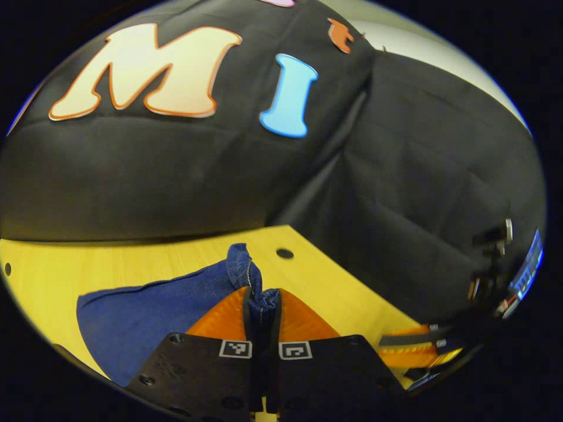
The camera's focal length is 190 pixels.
the surface at 122,150 or the surface at 232,224 farther away - The surface at 232,224
the surface at 384,312 z-depth - 14 inches
closer to viewer the surface at 189,241 vs the surface at 295,196 - The surface at 189,241
the surface at 216,220 z-depth - 18 inches
estimated depth of the surface at 227,117 - 13 inches
estimated 3D distance, the surface at 122,150 to the surface at 227,117 - 9 inches
